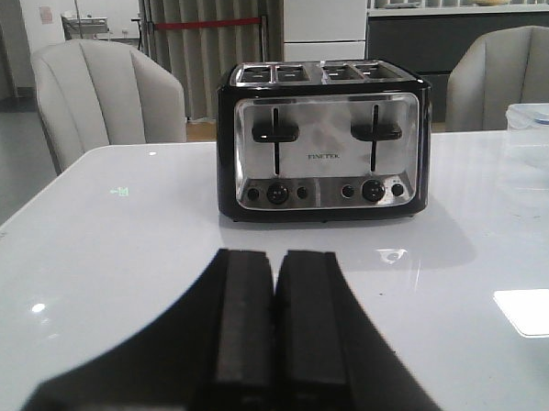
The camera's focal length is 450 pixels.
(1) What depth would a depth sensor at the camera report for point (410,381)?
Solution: Around 7.4 centimeters
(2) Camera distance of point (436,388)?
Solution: Around 33.5 centimeters
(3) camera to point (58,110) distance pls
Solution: Around 130.0 centimeters
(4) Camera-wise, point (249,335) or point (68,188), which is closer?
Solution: Point (249,335)
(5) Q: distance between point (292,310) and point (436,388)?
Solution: Around 29.1 centimeters
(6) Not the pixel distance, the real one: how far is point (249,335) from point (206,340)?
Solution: Around 0.9 centimeters
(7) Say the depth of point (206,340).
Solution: Around 7.8 centimeters
